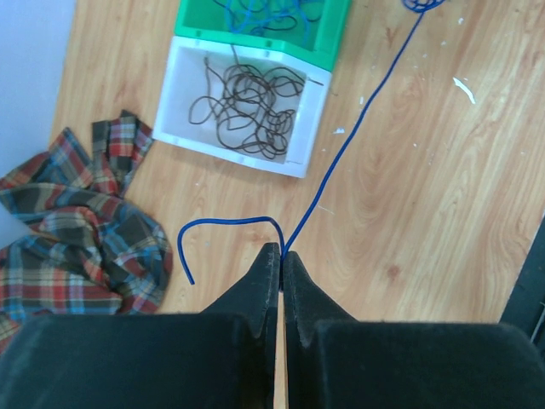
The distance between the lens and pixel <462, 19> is 37.5cm.
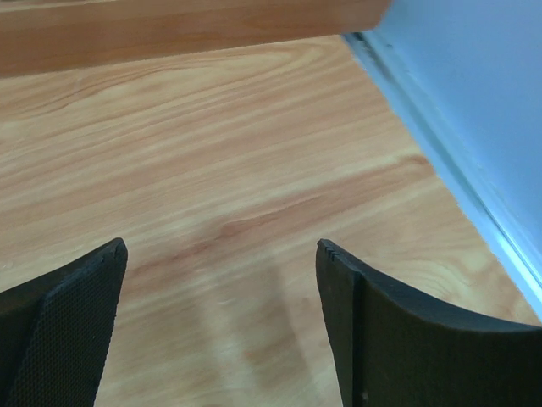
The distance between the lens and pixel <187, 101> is 23.7cm.
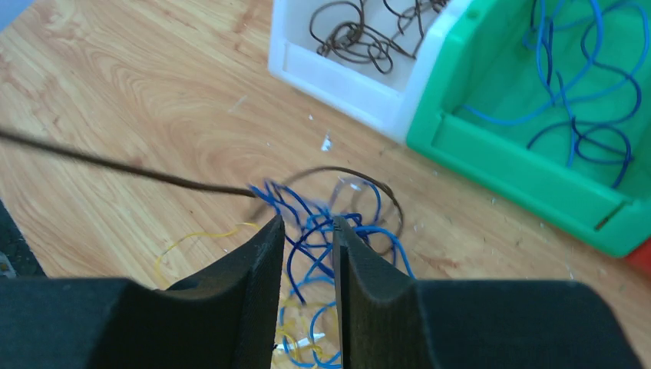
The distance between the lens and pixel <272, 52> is 24.1cm.
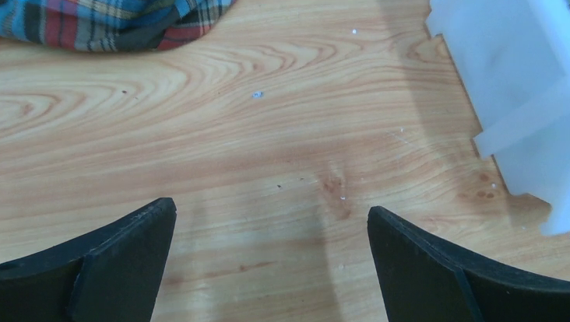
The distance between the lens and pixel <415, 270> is 10.1cm.
